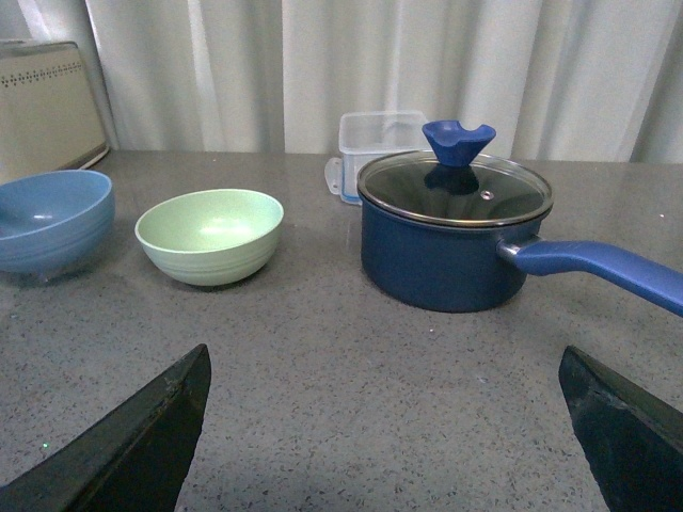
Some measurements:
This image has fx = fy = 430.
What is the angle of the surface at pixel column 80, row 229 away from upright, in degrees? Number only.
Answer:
6
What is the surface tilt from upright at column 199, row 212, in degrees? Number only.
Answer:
19
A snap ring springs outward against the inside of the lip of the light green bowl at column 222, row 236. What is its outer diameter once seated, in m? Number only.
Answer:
0.13
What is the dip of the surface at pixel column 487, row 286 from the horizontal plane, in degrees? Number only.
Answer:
85
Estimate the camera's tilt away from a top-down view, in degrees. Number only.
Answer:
60
